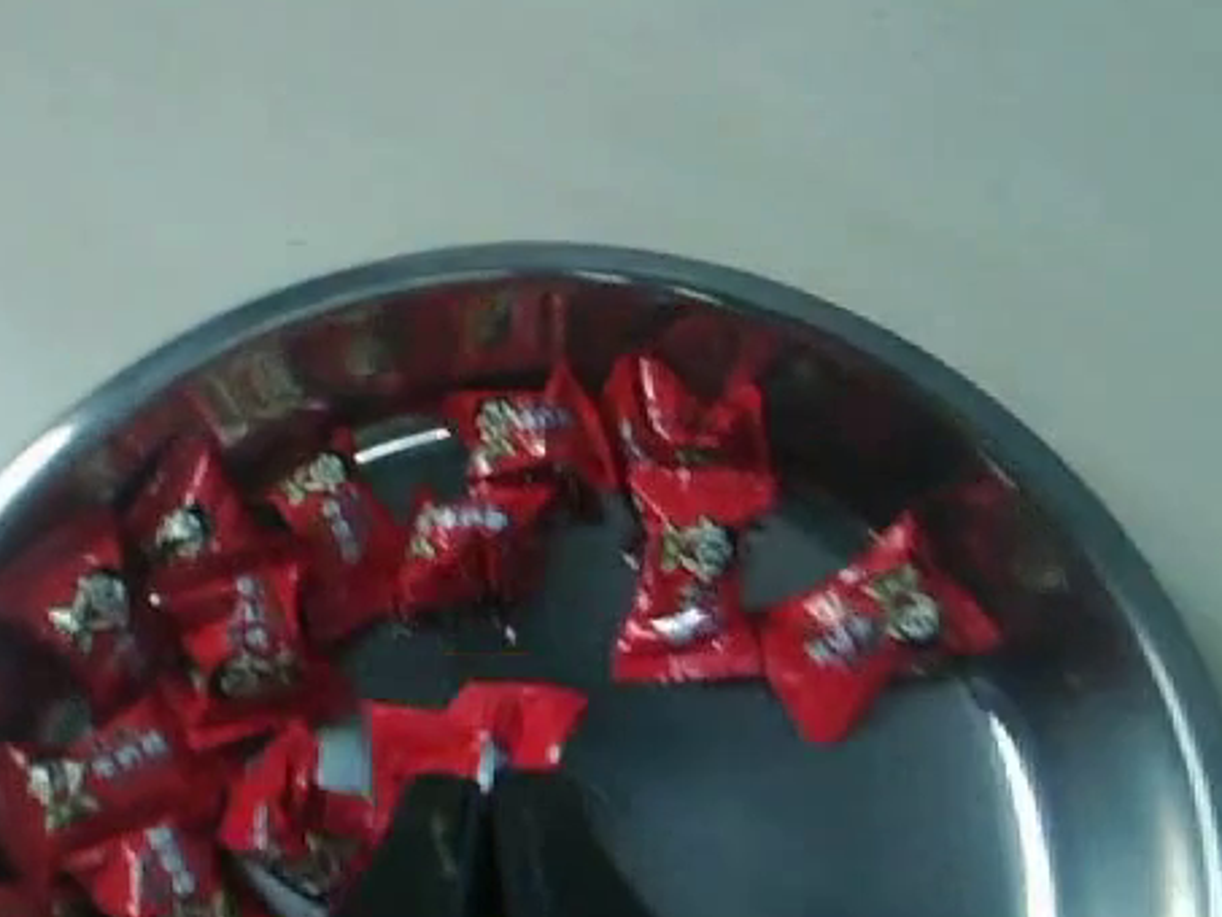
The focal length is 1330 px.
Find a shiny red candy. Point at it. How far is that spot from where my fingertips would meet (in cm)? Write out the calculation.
Where the fingertips would meet: pixel (493, 867), depth ≈ 12.0 cm
Shiny red candy: pixel (888, 610), depth ≈ 25.1 cm
Forward = object depth - fingertip depth = 25.1 - 12.0 = 13.1 cm
Right of the fingertips ≈ 7.4 cm
Down from the fingertips ≈ -1.4 cm
Distance = √(forward² + right² + down²) = √(13.1² + 7.4² + (-1.4)²) = 15.1 cm
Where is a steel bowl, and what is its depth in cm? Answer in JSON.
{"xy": [1002, 885], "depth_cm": 24.5}
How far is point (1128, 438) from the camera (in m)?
0.286
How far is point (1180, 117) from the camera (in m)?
0.321
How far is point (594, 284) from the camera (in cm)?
26.2
